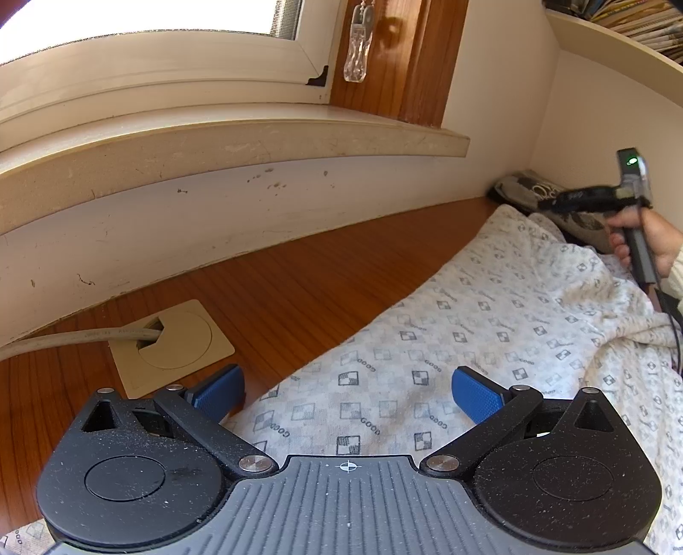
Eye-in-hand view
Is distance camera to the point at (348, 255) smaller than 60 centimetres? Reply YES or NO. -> YES
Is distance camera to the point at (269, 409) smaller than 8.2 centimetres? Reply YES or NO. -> NO
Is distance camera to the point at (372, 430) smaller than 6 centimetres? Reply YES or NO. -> NO
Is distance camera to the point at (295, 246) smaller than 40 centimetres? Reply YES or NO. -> YES
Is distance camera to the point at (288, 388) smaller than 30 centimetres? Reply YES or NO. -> YES
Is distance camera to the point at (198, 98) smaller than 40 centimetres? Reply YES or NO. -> YES
